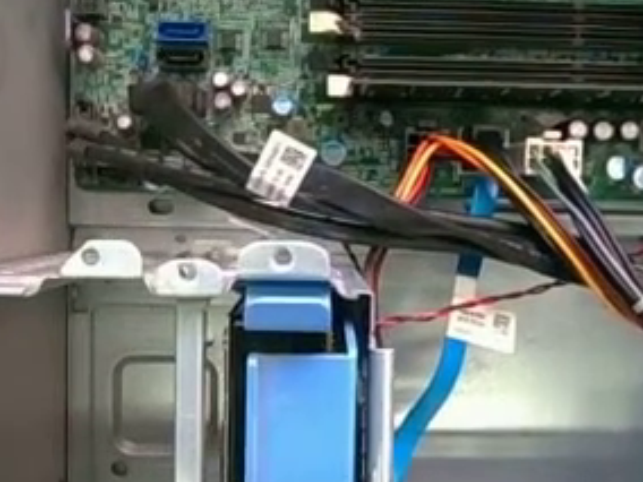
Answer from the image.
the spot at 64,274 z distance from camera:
16.7 cm
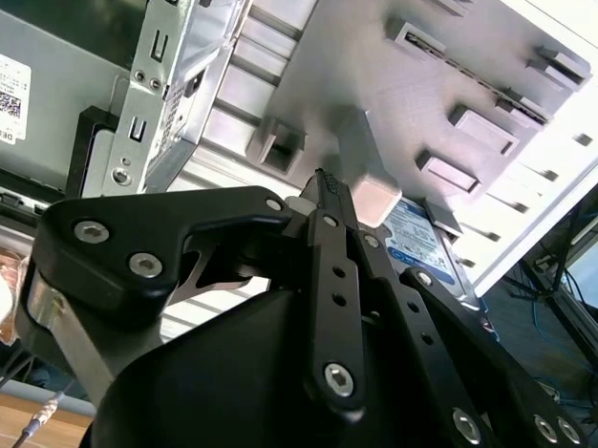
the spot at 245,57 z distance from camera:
30.6 cm
